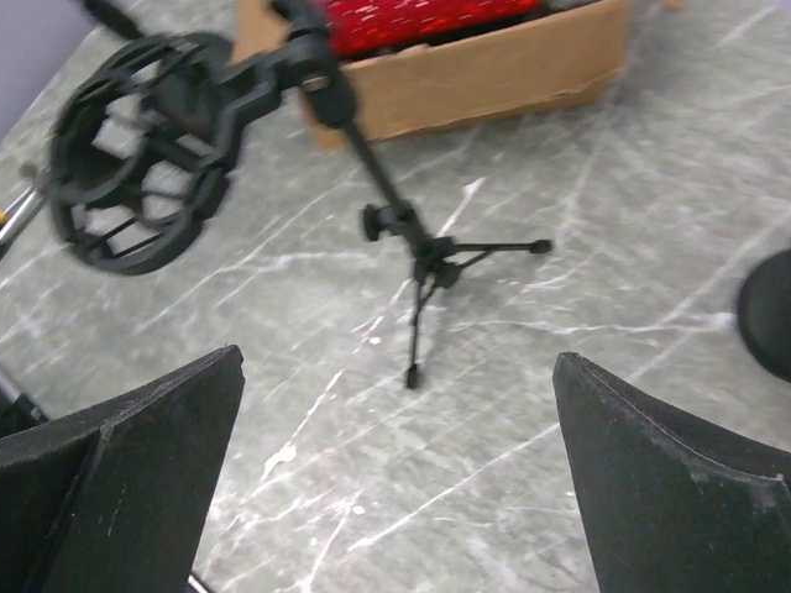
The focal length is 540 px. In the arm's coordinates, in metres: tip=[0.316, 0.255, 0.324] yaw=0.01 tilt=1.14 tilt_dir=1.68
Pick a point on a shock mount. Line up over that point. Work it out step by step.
Shock mount: at (136, 168)
Where the gripper would land: (492, 412)
Error right in the image ~ -0.094 m
Error up in the image ~ 0.070 m
Image right, in the arm's axes = (cos(yaw), sin(yaw)) = (cos(0.01), sin(0.01)) = (1.000, 0.010)
Image up, in the arm's axes = (-sin(yaw), cos(yaw)) = (-0.010, 1.000)
Move = error right * image right + error up * image up = -0.094 * (1.000, 0.010) + 0.070 * (-0.010, 1.000) = (-0.095, 0.069) m
New position = tip + move = (0.316, 0.255) + (-0.095, 0.069) = (0.221, 0.324) m
Length of the move = sqrt((-0.095)**2 + 0.069**2) = 0.117 m
Lined up before moving (within 0.02 m)? 0.117 >= 0.02, so no
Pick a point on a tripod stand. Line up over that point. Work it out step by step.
Tripod stand: at (420, 247)
Where the gripper would land: (492, 412)
Error right in the image ~ -0.036 m
Error up in the image ~ 0.105 m
Image right, in the arm's axes = (cos(yaw), sin(yaw)) = (cos(0.01), sin(0.01)) = (1.000, 0.010)
Image up, in the arm's axes = (-sin(yaw), cos(yaw)) = (-0.010, 1.000)
Move = error right * image right + error up * image up = -0.036 * (1.000, 0.010) + 0.105 * (-0.010, 1.000) = (-0.037, 0.105) m
New position = tip + move = (0.316, 0.255) + (-0.037, 0.105) = (0.279, 0.360) m
Length of the move = sqrt((-0.037)**2 + 0.105**2) = 0.111 m
Lined up before moving (within 0.02 m)? 0.111 >= 0.02, so no
